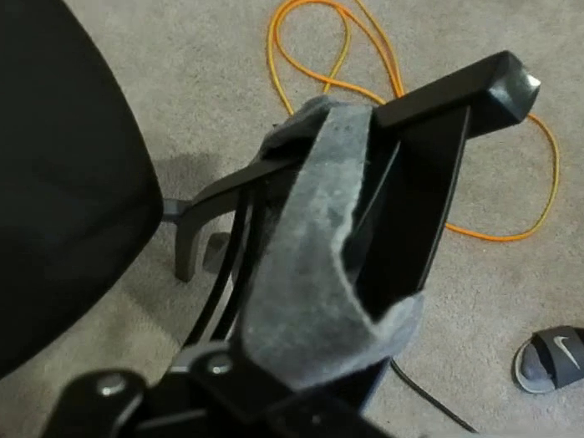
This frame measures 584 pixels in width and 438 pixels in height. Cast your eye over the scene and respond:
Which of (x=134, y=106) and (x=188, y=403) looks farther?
(x=134, y=106)

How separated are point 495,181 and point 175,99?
68.9 cm

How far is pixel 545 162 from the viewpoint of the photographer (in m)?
1.359

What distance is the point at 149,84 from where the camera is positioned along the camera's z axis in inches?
45.69

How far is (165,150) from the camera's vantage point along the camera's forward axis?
1.146m

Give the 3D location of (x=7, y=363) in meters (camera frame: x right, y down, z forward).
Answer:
(-0.288, 0.147, 0.637)

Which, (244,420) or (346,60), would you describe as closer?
(244,420)

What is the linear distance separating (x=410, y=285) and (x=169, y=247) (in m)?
0.902

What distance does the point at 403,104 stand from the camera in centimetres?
32.3

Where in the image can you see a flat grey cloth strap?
[300, 271]

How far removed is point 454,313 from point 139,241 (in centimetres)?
74.4

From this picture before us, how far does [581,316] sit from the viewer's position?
1.301m

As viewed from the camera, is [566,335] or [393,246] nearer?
[393,246]

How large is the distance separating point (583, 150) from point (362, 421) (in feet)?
4.861

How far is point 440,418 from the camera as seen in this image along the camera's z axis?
1164 mm

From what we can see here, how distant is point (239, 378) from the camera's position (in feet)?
0.363

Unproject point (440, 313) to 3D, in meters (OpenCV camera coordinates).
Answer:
(0.300, 0.190, 1.212)

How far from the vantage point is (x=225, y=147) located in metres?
1.174

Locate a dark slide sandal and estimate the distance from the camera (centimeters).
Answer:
[564, 353], 119.5 centimeters
